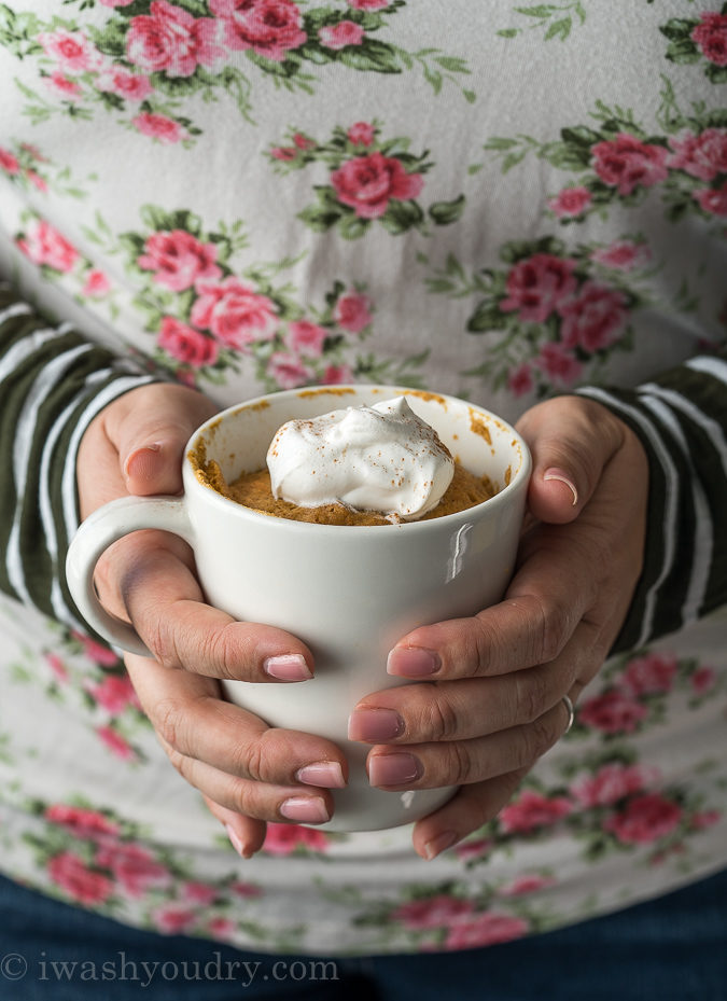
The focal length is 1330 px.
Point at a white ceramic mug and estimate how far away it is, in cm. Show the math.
Position in the image: (329, 570)
Edges: (67, 570), (513, 567)
Size in the image = sqrt((513 - 67)^2 + (570 - 567)^2) = 446 px
Real size ≈ 11.9 cm
Distance from the camera = focal length * real size / size in the image = 1330 * 11.9 / 446 = 35.5 cm
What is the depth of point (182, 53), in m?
0.45
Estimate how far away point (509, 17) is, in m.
0.44
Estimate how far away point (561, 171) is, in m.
0.46
